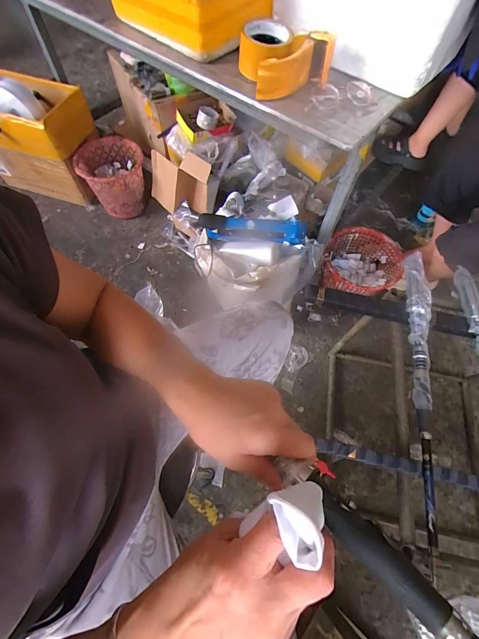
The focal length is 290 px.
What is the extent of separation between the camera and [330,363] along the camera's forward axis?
111.3 cm

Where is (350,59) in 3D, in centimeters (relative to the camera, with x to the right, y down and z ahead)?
(19.9, -46.6, 52.5)

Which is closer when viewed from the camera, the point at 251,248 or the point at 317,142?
the point at 317,142

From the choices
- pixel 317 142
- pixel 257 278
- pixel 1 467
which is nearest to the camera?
pixel 1 467

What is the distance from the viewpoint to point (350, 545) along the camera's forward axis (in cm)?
20.5

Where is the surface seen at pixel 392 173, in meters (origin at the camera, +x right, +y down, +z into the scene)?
(0.685, -0.651, 1.304)

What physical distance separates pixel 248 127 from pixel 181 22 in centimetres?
77.9

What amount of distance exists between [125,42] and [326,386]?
3.573 feet

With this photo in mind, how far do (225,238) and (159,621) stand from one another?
81.7 cm

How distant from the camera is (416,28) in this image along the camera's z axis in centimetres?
71.1

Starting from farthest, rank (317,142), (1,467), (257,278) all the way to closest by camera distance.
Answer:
(257,278) > (317,142) > (1,467)

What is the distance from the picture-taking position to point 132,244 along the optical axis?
1338 millimetres

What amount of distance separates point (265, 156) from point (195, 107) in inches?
12.68

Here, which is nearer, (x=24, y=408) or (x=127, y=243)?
(x=24, y=408)

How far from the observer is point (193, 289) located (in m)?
1.30

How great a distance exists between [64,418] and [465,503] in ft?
3.94

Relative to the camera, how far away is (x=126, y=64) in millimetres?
1162

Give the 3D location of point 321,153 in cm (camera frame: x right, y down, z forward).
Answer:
(31.3, -63.6, 111.6)

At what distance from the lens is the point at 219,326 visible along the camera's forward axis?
0.53 metres

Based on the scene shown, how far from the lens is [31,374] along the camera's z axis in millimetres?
213

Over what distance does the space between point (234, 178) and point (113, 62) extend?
737 millimetres

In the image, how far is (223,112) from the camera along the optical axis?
116.0 centimetres

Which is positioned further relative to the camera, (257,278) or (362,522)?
(257,278)
